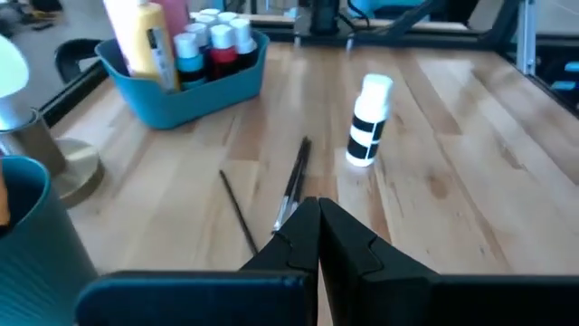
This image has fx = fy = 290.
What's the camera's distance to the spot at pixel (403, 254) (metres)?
~0.066 m
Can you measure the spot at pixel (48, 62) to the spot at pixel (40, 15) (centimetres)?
~134.3 cm
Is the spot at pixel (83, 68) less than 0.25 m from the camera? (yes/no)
no
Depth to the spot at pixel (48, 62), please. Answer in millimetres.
~2478 mm
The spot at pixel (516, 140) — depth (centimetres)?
~38.1 cm
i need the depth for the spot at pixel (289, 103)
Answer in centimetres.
~43.6 cm
